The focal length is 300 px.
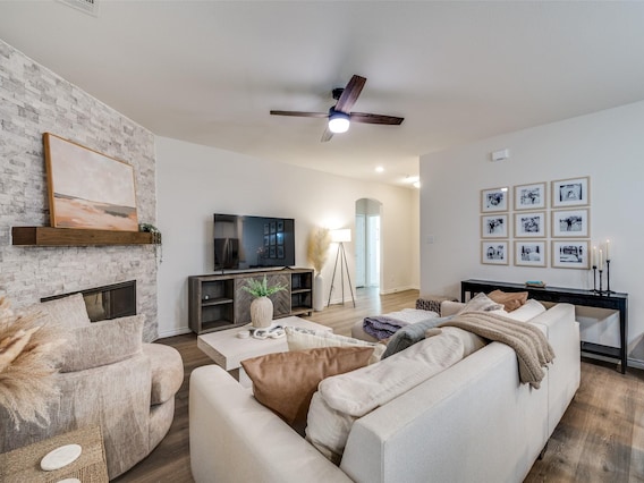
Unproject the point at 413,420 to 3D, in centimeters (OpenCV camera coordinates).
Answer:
(23, 45, 77)

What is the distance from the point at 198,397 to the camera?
4.02 feet

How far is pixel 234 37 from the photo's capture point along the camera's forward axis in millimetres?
1947

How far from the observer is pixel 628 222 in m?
3.16

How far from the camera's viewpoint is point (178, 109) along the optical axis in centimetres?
294

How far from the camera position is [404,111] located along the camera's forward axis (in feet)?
10.2

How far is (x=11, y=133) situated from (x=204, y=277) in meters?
2.35

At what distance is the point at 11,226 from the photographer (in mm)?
1990

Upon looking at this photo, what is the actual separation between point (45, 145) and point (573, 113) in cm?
500

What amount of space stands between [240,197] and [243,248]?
81 centimetres

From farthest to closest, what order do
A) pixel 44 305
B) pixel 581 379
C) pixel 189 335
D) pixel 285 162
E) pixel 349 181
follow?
1. pixel 349 181
2. pixel 285 162
3. pixel 189 335
4. pixel 581 379
5. pixel 44 305

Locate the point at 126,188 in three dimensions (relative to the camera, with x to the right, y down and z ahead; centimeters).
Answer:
(-209, -56, 305)

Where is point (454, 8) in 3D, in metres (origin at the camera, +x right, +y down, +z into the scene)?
(0.75, -1.34, 1.75)

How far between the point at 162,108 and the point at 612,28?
3.58 meters

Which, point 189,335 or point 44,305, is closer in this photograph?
point 44,305

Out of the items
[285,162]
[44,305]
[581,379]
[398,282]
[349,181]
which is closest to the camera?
[44,305]

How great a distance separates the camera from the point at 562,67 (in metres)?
2.42

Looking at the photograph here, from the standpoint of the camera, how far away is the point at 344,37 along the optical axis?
6.46 ft

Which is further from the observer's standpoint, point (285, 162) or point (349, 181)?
point (349, 181)

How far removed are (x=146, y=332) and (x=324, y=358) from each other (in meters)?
3.15

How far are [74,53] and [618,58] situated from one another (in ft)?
13.1

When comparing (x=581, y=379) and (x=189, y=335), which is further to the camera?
(x=189, y=335)

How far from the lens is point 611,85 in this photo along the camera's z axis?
2.74m
